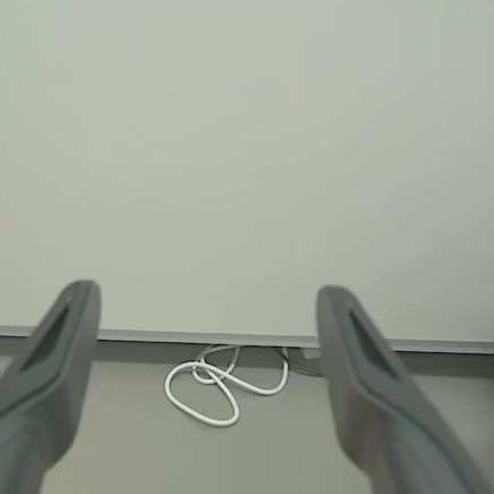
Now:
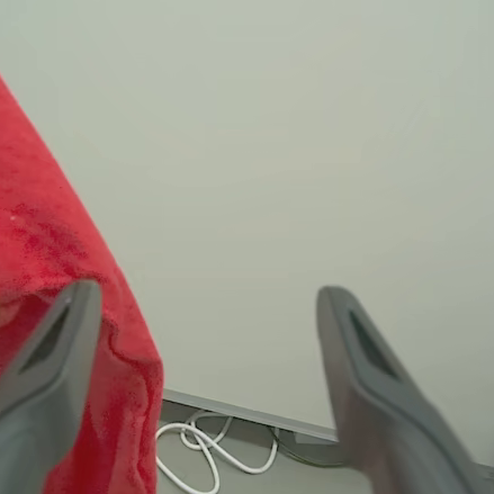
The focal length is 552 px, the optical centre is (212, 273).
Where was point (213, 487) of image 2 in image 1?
[231, 415]
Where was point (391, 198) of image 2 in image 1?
[356, 93]
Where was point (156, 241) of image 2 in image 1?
[129, 185]
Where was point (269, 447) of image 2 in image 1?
[280, 367]
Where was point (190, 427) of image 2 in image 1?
[201, 363]
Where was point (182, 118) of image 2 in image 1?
[130, 51]
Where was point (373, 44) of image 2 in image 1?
out of view
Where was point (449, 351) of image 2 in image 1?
[439, 237]
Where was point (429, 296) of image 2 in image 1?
[410, 185]
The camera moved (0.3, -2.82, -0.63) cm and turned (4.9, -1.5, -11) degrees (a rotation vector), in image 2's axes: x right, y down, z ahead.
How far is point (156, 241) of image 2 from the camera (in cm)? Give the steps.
Same point in image 1: (129, 185)
Lens distortion: small
With the camera's turn undone = (129, 185) rotated by (-4.9, 1.5, 11) degrees = (158, 220)
Parallax in y = 220 - 241 = -21 px
Pixels from centre = 220 - 273 = -53 px
Depth = (focal length * move down - pixels from centre * move ahead) / parallax = (552 * (-2.82) - (-53) * (-0.63)) / (-21) = (-1556.64 - 33.39) / (-21) = -1590.03 / (-21) = 75.7 cm
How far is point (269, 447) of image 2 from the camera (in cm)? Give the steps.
Same point in image 1: (280, 367)
Lens distortion: small
With the camera's turn undone = (280, 367) rotated by (-4.9, 1.5, 11) degrees = (272, 430)
Parallax in y = 430 - 447 = -17 px
Pixels from centre = 430 - 273 = 157 px
Depth = (focal length * move down - pixels from centre * move ahead) / parallax = (552 * (-2.82) - 157 * (-0.63)) / (-17) = (-1556.64 - (-98.91)) / (-17) = -1457.73 / (-17) = 85.7 cm
